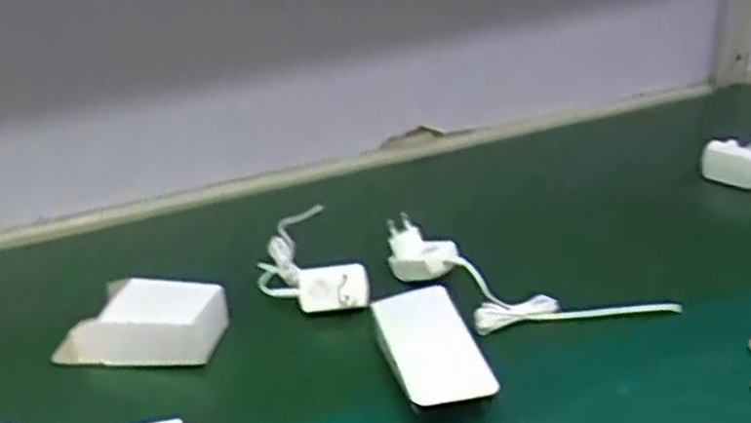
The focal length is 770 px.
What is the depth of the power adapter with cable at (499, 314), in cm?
67.0
